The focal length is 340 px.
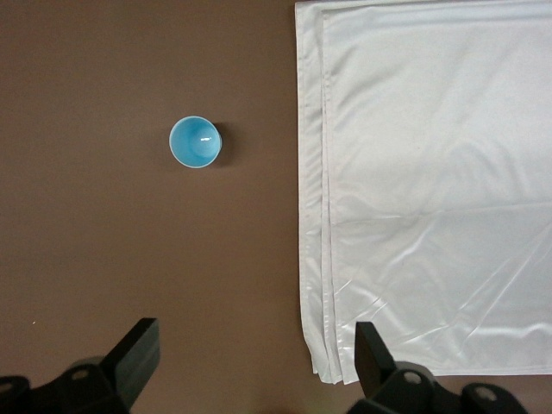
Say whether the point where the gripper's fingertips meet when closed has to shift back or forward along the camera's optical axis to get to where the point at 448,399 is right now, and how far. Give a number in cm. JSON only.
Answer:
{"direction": "back", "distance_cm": 6.3}

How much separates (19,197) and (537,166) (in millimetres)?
932

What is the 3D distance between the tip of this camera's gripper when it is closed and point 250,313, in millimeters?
502

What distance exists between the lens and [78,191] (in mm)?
596

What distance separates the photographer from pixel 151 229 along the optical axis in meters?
0.61

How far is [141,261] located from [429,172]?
0.55 metres

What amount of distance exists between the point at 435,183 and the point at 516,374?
0.44m

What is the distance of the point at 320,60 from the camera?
1.827 feet

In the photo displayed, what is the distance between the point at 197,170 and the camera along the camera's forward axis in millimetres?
591

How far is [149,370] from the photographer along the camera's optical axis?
143mm

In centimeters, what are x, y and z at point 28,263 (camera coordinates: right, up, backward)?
(-46.8, -9.9, -62.1)

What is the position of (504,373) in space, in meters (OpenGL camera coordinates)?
(0.459, -0.332, -0.675)

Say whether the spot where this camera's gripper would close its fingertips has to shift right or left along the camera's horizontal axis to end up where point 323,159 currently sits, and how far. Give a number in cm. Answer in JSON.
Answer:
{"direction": "right", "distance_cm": 8.9}

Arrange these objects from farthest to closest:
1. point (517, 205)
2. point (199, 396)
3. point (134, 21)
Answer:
point (199, 396) > point (517, 205) > point (134, 21)

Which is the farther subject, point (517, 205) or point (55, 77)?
point (517, 205)

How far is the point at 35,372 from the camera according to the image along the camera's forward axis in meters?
0.67

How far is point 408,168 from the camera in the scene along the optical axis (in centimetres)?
59.1

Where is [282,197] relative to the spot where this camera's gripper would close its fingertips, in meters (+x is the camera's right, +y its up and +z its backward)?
(0.017, 0.085, -0.438)

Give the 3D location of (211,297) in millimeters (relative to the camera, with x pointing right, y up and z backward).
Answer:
(-128, -165, -638)

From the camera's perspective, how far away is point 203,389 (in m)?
0.68

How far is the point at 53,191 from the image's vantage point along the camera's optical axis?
59.5 centimetres

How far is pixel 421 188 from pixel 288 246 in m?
0.26

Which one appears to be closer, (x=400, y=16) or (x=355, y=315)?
(x=400, y=16)

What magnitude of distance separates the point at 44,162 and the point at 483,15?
31.03 inches

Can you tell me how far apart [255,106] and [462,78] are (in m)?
0.35

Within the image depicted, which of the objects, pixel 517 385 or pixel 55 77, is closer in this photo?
pixel 55 77

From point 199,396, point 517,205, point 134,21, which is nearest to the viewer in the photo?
point 134,21
